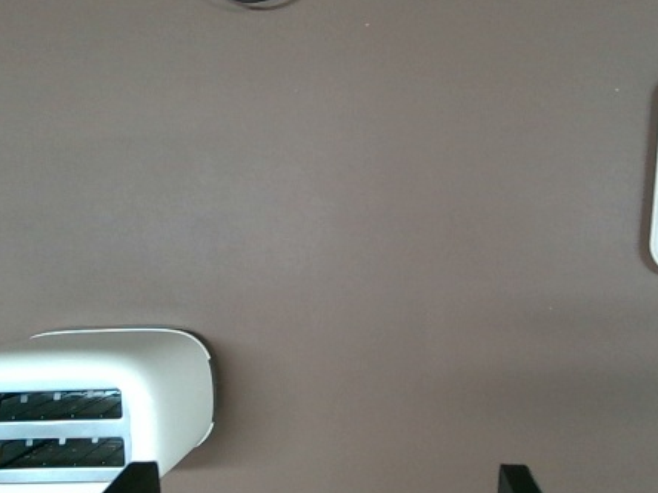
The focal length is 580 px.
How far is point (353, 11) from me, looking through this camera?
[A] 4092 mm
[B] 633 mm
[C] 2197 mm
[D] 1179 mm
B
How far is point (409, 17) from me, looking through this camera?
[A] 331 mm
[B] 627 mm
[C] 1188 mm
B
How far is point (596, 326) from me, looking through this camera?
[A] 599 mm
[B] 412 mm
A
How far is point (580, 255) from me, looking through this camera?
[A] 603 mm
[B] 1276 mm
A
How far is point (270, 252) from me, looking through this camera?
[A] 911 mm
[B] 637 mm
B
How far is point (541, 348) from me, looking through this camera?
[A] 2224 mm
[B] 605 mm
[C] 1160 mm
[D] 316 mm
B
